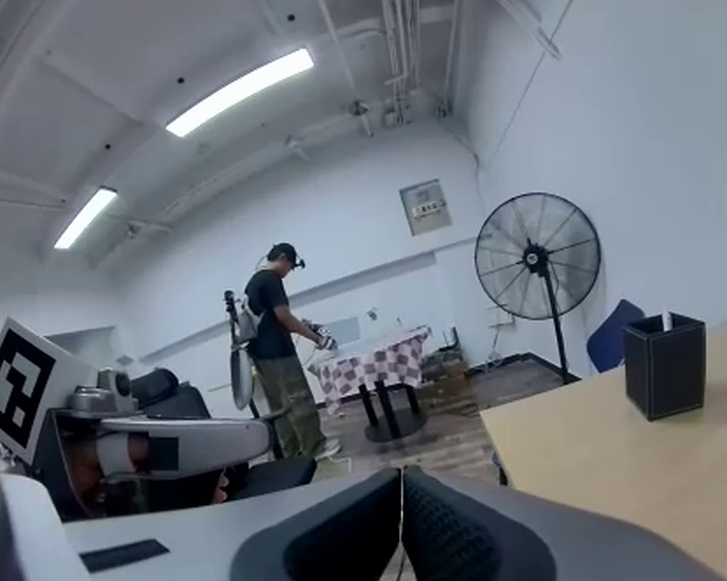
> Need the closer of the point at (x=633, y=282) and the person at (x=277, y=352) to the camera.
The point at (x=633, y=282).
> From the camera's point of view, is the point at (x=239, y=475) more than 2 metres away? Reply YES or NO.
NO.
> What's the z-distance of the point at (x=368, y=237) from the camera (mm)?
Approximately 2874 millimetres.
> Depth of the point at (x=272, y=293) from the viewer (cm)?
Approximately 170.7 centimetres.
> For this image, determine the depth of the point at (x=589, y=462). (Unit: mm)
Approximately 186 millimetres.
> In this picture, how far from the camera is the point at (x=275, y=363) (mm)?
Approximately 1790 millimetres.
